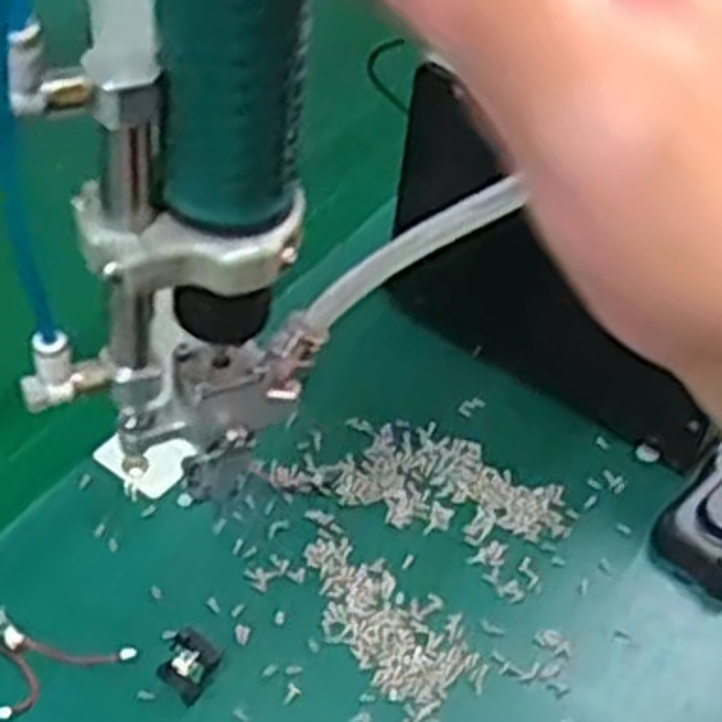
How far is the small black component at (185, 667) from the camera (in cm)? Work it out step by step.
Edge pixels: (207, 638), (171, 687)
Real size ≈ 2.5 cm
Apparent size = √((207 − 171)² + (687 − 638)²) = 61 px
Focal length ≈ 1210 px
Distance from the camera = focal length × real size ÷ apparent size = 1210 × 2.5 ÷ 61 = 49.6 cm
